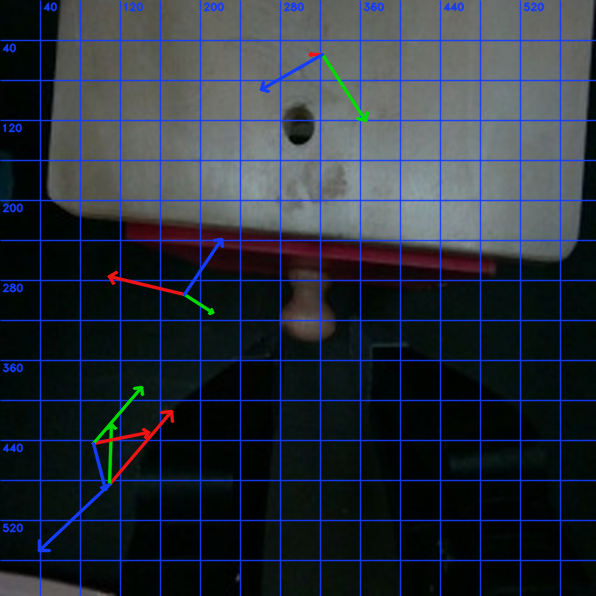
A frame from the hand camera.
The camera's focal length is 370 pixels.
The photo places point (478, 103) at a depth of 4 in.
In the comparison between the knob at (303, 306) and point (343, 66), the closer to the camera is point (343, 66).
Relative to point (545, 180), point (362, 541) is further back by 4 in.
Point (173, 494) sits 3 in from the camera.
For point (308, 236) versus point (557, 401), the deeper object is point (557, 401).
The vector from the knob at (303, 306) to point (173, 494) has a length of 3 in.
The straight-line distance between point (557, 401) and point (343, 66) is 7 in.
